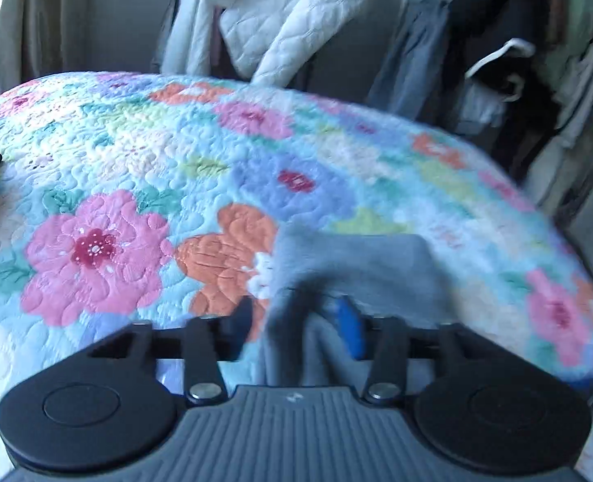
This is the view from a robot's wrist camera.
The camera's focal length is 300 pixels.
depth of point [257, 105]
58.2 cm.
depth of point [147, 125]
43.2 cm.
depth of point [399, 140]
63.8 cm.
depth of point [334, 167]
45.5 cm.
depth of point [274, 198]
35.7 cm.
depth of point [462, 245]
38.8 cm.
